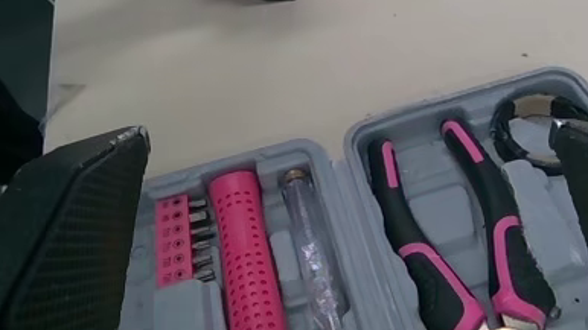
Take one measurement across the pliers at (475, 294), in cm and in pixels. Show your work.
Real size ≈ 4.8 cm
Endpoints: (421, 316), (537, 269)
Size in pixels = √((537 − 421)² + (316 − 269)²) = 125 px
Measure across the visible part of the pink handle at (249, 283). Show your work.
Real size ≈ 2.1 cm
Endpoints: (226, 287), (276, 279)
Size in pixels = √((276 − 226)² + (287 − 279)²) = 51 px
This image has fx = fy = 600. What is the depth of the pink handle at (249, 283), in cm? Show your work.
Depth = focal length × real size / size in pixels = 600 × 2.1 / 51 = 24.7 cm
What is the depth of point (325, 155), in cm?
28.4
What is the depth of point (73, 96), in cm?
37.9
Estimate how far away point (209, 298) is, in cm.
24.9
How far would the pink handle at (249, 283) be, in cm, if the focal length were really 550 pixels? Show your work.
Depth = focal length × real size / size in pixels = 550 × 2.1 / 51 = 22.6 cm
